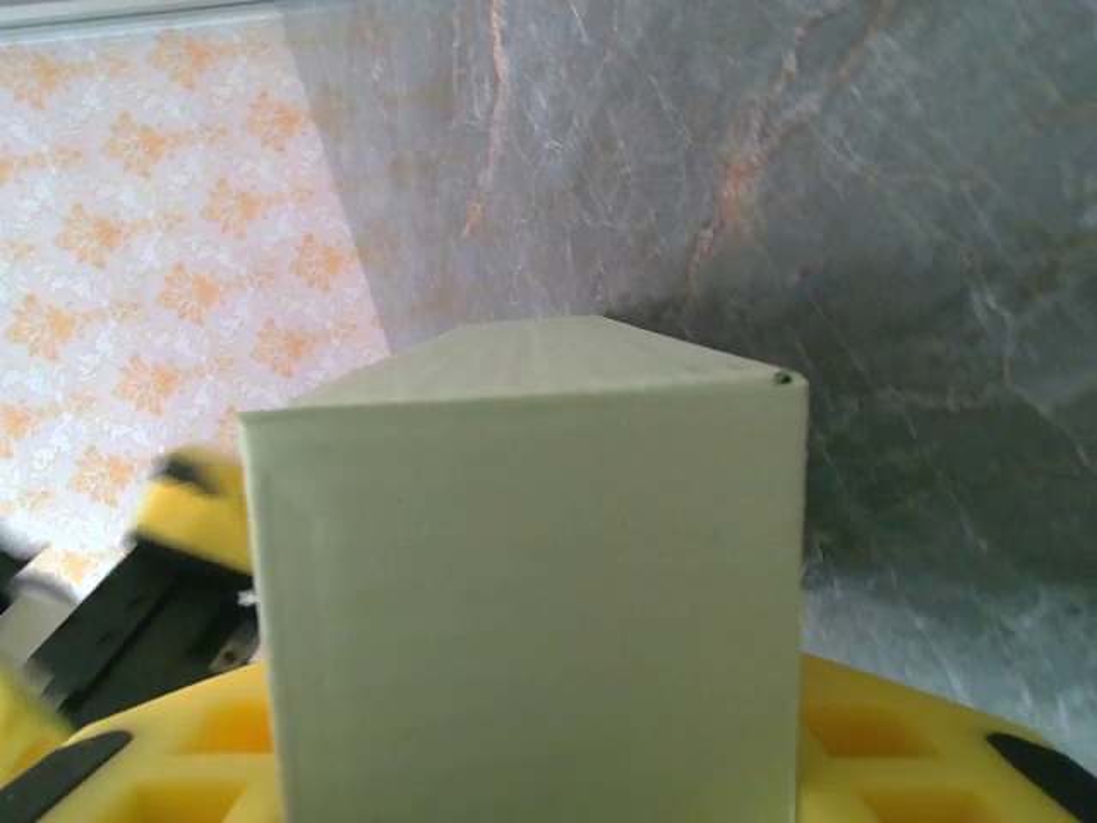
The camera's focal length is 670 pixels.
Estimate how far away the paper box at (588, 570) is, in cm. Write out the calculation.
Actual span ≈ 4.3 cm
Endpoints: (257, 570), (797, 570)
Span in the image = 797 - 257 = 540 px
Distance from the camera = focal length × actual span / span in the image = 670 × 4.3 / 540 = 5.3 cm
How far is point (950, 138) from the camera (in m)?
0.086
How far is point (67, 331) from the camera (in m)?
0.602
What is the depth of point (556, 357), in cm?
7.7
